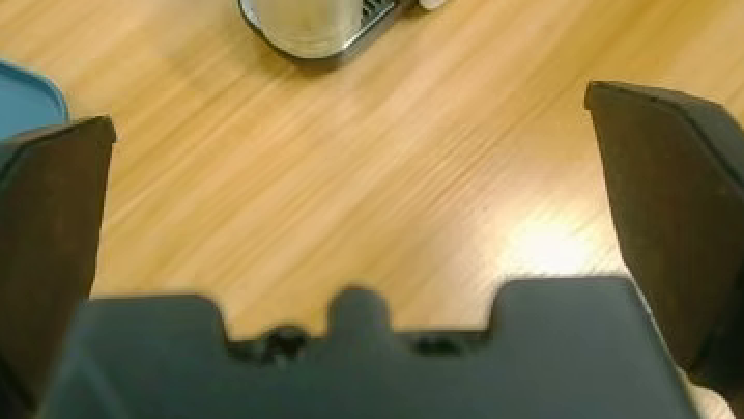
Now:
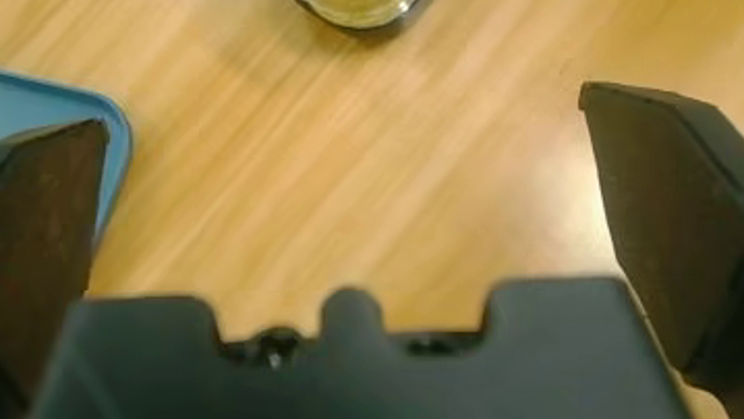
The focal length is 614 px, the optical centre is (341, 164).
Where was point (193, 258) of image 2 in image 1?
[107, 247]
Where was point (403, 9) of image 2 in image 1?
[342, 47]
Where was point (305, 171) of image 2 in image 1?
[231, 179]
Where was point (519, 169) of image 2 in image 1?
[424, 206]
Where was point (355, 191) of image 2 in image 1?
[274, 205]
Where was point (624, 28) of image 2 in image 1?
[534, 96]
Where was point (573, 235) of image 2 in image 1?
[462, 271]
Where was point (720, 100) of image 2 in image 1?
hidden
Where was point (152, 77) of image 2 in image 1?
[99, 70]
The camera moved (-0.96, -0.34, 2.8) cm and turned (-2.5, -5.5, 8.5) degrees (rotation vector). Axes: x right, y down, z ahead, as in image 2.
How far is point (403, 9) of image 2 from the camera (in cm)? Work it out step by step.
In image 1: (342, 47)
Lens distortion: small
Without the rotation = (342, 47) rotated by (2.5, 5.5, -8.5) degrees = (382, 15)
Parallax in x = 382 - 403 = -21 px
Pixels from centre = 382 - 341 = 41 px
Depth = (focal length * move right - pixels from centre * move ahead) / parallax = (614 * (-0.96) - 41 * 2.8) / (-21) = (-589.44 - 114.8) / (-21) = -704.24 / (-21) = 33.5 cm
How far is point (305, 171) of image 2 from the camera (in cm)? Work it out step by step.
In image 1: (231, 179)
Lens distortion: small
Without the rotation = (231, 179) rotated by (2.5, 5.5, -8.5) degrees = (292, 164)
Parallax in x = 292 - 305 = -13 px
Pixels from centre = 292 - 341 = -49 px
Depth = (focal length * move right - pixels from centre * move ahead) / parallax = (614 * (-0.96) - (-49) * 2.8) / (-13) = (-589.44 - (-137.2)) / (-13) = -452.24 / (-13) = 34.8 cm
